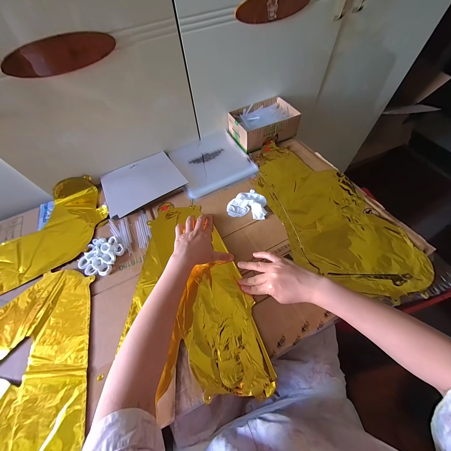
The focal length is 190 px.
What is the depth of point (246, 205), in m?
0.462
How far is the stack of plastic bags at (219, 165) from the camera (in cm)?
57.1
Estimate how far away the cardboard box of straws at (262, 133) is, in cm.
59.4
